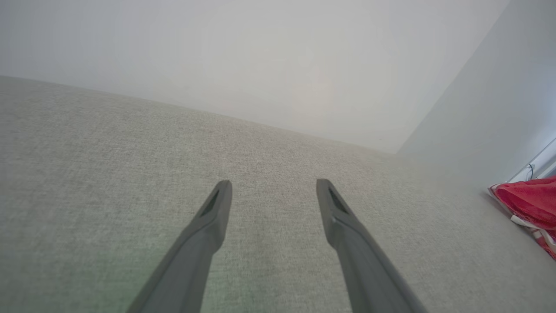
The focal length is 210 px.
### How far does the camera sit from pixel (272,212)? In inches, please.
About 6.9 inches

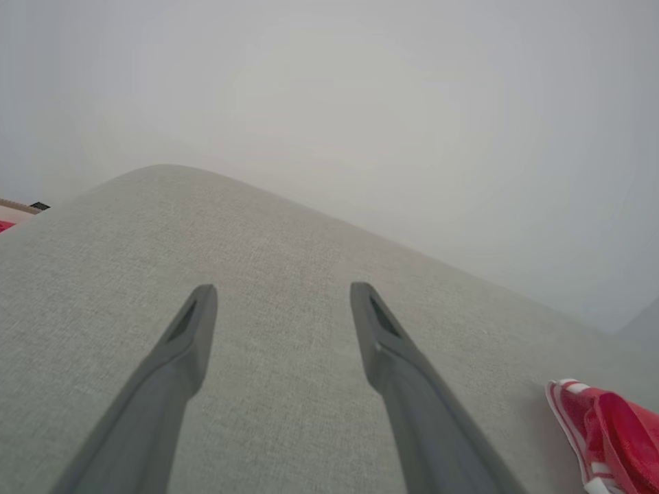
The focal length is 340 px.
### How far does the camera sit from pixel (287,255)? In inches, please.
About 13.5 inches

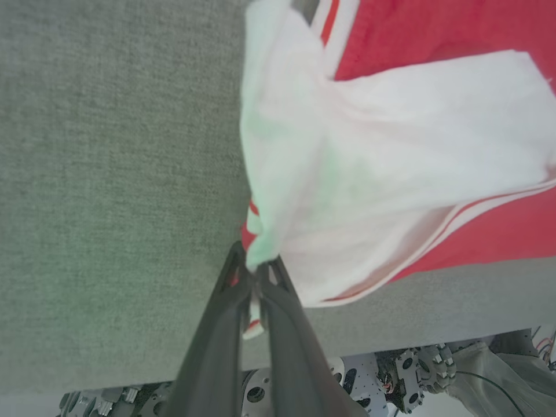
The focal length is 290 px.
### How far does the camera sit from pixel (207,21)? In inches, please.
About 3.5 inches

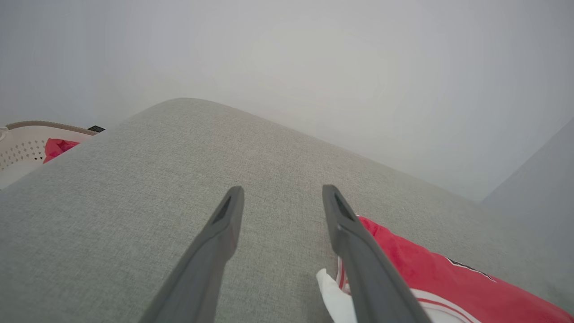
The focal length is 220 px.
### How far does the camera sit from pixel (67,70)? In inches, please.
About 26.9 inches

